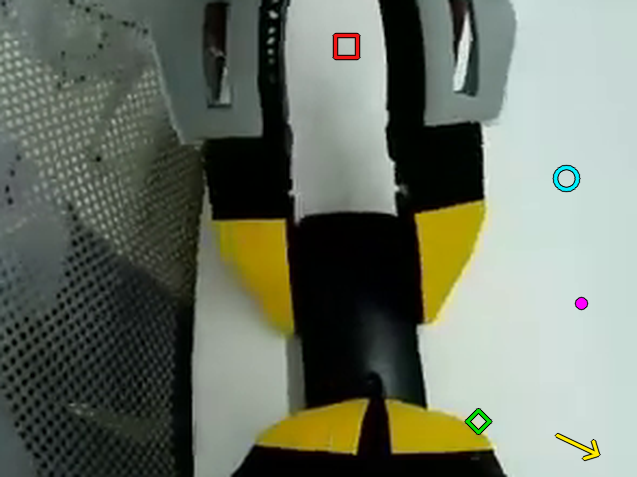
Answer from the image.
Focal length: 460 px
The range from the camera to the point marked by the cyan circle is 7in.
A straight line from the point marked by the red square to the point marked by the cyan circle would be 5in long.
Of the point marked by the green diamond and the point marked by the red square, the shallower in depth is the point marked by the green diamond.
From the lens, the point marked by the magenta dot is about 6in away.
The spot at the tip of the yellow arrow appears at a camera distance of 5in.
